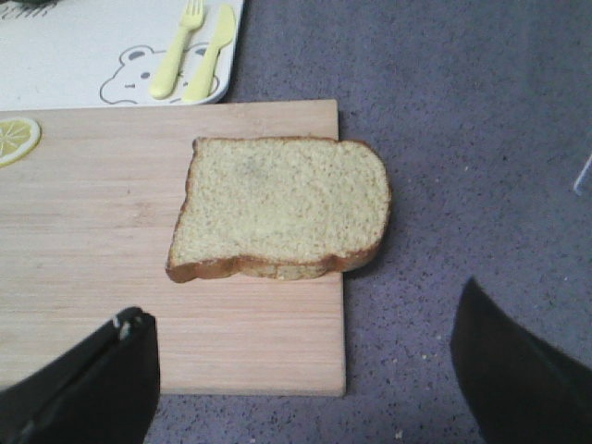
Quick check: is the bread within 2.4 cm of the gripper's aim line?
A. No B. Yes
A.

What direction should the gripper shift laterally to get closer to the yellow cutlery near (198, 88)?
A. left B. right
A.

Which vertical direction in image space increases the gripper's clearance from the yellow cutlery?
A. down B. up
A.

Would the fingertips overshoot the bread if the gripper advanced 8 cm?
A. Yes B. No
B.

